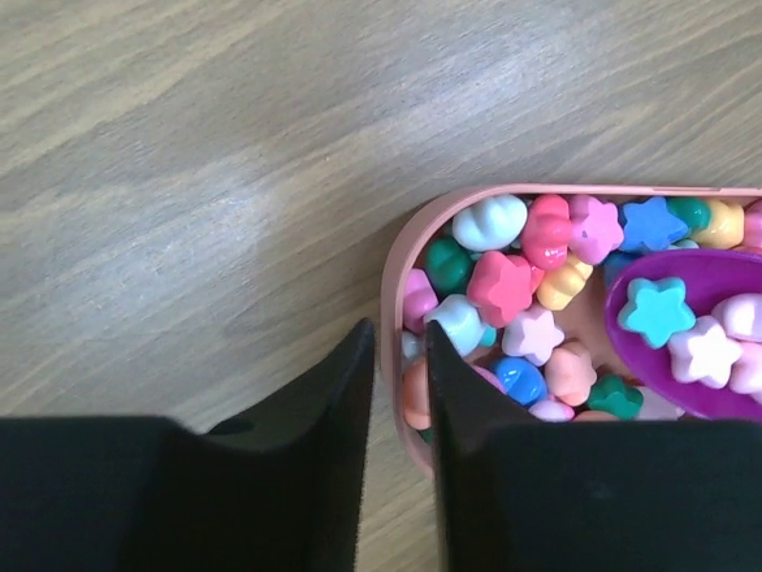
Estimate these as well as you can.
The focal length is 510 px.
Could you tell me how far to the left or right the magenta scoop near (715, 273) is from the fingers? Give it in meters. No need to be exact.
Roughly 0.11m to the right for the magenta scoop near (715, 273).
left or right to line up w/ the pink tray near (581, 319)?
Right, no doubt.
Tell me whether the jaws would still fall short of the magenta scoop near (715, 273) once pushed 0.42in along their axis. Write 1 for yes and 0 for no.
1
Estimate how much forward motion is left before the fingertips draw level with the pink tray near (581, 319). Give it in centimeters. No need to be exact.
About 3cm.
